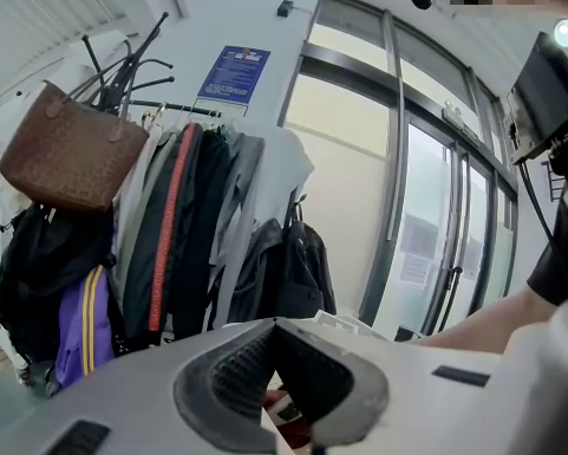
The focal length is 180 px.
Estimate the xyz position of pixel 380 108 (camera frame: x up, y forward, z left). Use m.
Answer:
(1.060, 1.327, -0.872)

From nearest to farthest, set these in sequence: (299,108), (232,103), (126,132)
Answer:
(126,132), (232,103), (299,108)

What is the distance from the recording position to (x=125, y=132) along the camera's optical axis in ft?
1.102

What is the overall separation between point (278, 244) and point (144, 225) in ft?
1.334

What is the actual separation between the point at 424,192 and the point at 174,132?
1740 mm

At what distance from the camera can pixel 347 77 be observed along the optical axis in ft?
4.008

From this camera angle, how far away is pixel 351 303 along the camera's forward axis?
122.3 cm

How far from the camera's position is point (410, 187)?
1.275m

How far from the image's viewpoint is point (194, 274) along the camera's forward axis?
466 millimetres

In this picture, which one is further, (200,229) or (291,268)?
(291,268)

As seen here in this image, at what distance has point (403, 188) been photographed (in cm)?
124.3

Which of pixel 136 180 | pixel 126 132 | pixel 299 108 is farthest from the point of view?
pixel 299 108

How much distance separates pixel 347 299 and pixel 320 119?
53.53 inches

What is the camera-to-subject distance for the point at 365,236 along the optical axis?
1239mm

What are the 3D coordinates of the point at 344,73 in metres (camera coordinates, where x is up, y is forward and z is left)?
(1.284, 1.198, -0.521)

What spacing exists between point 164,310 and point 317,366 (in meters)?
0.535

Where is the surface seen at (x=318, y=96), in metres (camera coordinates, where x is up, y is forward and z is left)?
(1.061, 1.256, -0.289)

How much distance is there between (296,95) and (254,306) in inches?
58.86

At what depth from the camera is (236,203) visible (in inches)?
20.09

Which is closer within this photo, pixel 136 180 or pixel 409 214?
pixel 136 180

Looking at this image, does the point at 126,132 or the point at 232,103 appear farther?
the point at 232,103

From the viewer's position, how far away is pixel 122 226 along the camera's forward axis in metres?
0.397

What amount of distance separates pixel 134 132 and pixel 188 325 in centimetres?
57.7
